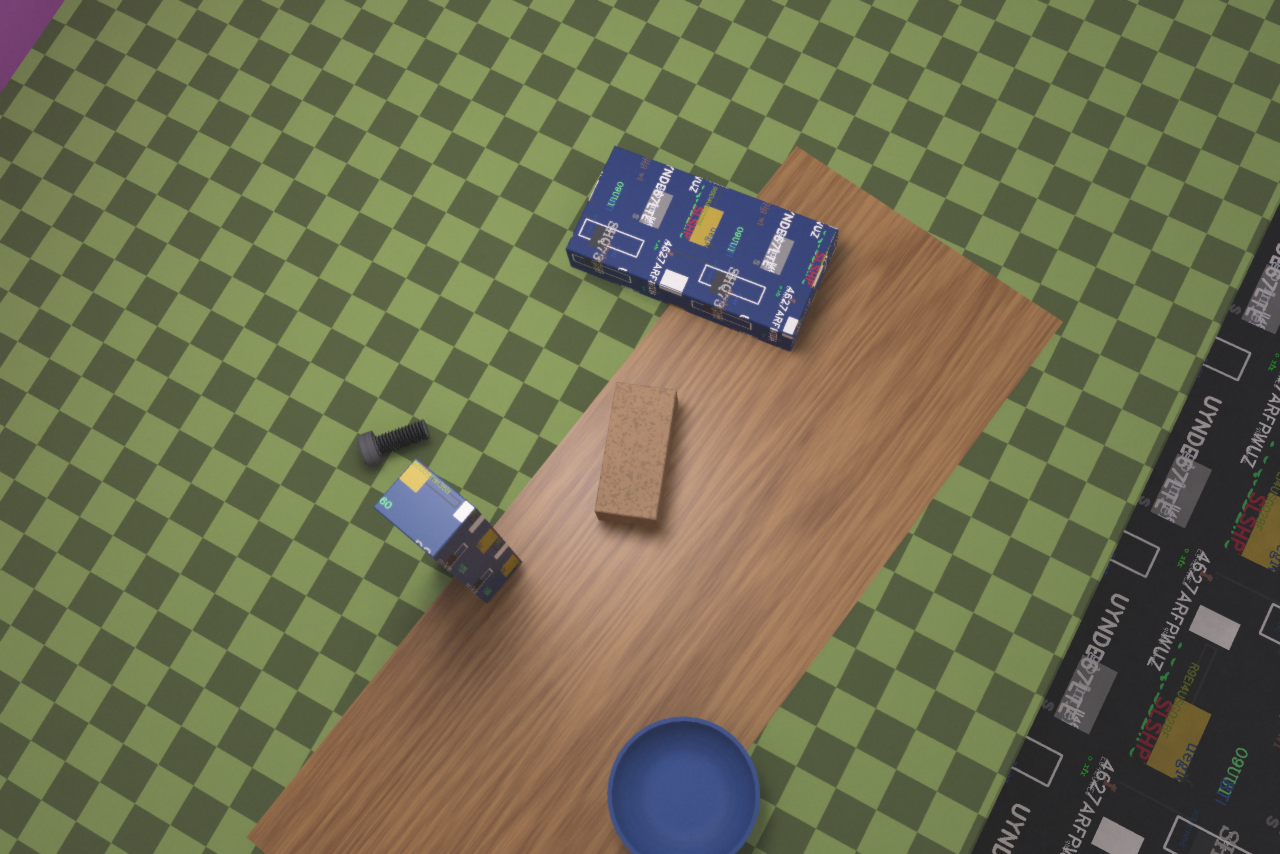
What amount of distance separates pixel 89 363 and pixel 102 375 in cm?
1.5

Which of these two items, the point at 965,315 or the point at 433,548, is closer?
the point at 433,548

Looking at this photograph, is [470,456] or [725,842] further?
[470,456]

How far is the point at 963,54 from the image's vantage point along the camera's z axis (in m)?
1.14

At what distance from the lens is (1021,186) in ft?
3.65

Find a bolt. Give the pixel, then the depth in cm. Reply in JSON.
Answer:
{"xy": [390, 441], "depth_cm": 107.5}

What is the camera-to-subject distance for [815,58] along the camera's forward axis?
1.15 meters

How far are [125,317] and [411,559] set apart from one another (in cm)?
30.0

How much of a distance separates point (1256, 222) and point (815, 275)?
334 millimetres

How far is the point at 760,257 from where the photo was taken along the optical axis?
107.1 centimetres

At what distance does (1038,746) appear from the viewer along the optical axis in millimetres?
1623

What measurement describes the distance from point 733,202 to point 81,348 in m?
0.51

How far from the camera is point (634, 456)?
3.421ft

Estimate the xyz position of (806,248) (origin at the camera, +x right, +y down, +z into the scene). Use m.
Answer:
(0.121, -0.130, 1.070)

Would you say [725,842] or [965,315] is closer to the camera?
[725,842]

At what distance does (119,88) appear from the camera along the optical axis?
1.19 m

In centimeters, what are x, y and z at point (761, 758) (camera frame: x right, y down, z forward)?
(8.4, 22.9, 101.6)

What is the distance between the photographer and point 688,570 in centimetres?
105.2
